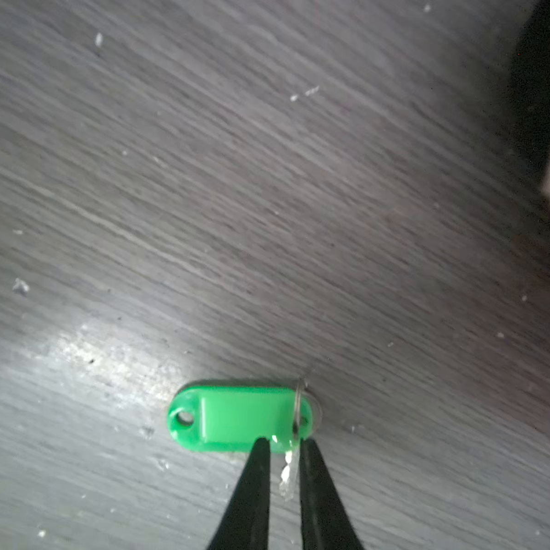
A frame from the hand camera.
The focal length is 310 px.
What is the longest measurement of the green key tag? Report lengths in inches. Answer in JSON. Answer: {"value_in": 2.0}
